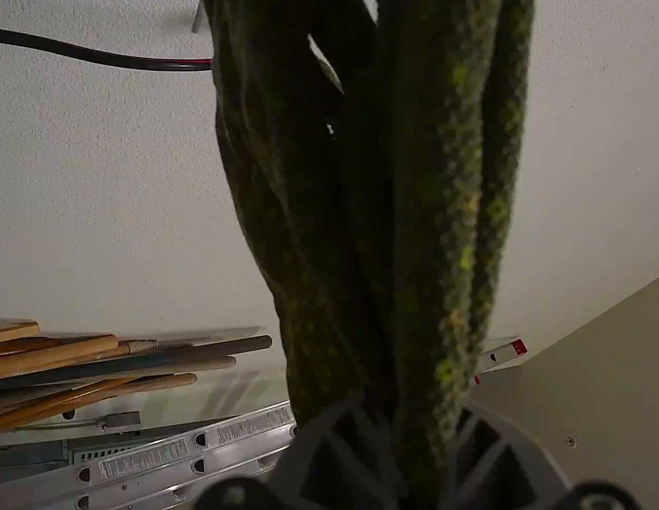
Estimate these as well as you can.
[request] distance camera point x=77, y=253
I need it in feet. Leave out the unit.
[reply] 2.9
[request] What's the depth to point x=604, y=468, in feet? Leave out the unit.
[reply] 6.9
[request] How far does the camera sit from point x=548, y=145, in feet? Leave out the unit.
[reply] 3.1
